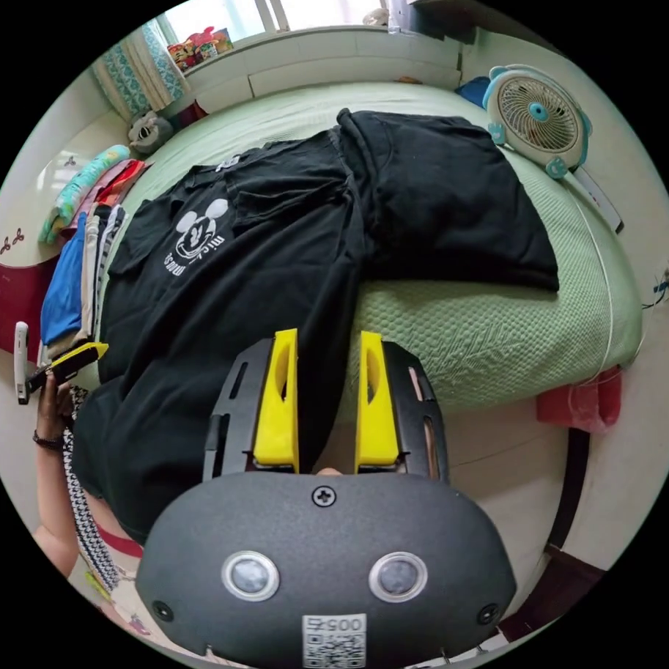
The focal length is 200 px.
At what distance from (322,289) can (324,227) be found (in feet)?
0.26

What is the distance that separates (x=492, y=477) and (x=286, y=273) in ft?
2.81

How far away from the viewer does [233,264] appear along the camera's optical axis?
0.678 ft

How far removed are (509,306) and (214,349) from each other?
309mm

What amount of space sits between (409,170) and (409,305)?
140 mm

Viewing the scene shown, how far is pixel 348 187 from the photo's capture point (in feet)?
0.68

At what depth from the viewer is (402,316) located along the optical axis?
175 mm

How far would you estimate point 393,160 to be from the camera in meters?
0.17

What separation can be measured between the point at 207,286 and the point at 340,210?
0.563 feet

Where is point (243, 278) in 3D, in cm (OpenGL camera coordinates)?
(-9.4, 5.9, -19.5)

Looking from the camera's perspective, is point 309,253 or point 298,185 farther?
point 298,185

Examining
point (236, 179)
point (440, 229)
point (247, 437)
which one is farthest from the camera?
point (236, 179)

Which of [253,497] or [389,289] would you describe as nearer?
[253,497]

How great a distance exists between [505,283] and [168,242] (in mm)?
490

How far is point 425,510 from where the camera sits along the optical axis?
3.9 centimetres

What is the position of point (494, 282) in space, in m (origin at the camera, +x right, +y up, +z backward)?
(0.166, 0.055, -0.172)

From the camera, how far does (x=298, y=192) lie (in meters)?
0.22

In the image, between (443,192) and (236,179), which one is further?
(236,179)

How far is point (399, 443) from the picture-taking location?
6.3cm

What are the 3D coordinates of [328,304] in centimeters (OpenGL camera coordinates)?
(-0.5, 2.5, -16.6)

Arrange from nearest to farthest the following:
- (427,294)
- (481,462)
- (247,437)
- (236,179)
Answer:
1. (247,437)
2. (427,294)
3. (236,179)
4. (481,462)

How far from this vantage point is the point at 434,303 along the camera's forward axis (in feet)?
0.57

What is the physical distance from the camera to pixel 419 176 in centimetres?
15.7
